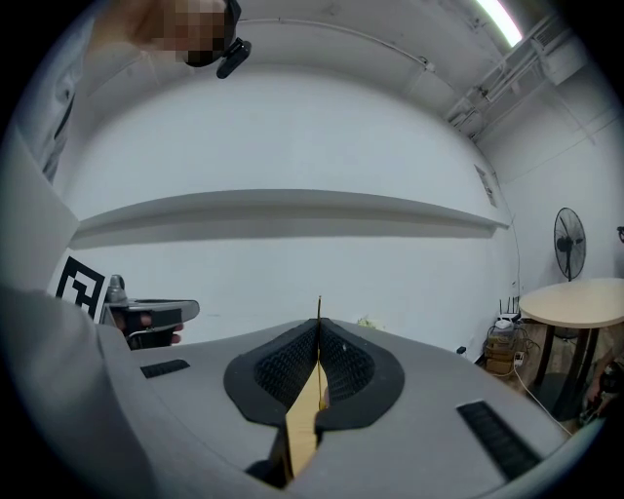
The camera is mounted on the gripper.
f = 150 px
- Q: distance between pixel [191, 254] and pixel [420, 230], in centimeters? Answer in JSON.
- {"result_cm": 133.6}
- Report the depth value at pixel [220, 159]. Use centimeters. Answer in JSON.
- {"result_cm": 49.9}
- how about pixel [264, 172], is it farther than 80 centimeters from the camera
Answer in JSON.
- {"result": false}
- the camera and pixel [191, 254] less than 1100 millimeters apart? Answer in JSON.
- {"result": true}
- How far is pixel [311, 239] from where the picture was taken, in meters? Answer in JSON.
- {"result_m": 0.699}
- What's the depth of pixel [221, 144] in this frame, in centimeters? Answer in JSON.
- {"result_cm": 50.8}
